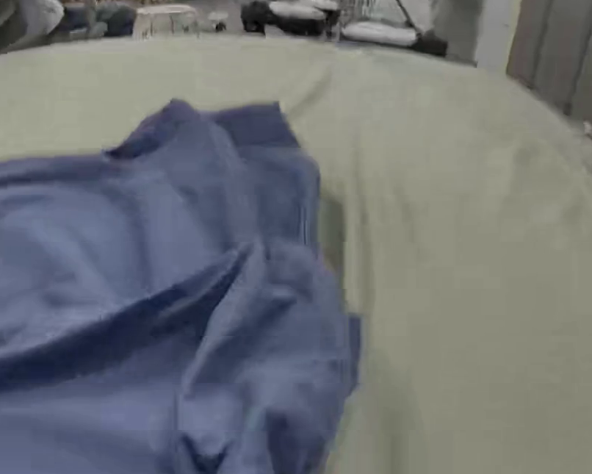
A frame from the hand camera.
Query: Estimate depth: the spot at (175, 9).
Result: 193.6 centimeters.
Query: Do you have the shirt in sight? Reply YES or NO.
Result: YES.
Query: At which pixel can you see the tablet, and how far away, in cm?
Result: No tablet in view.
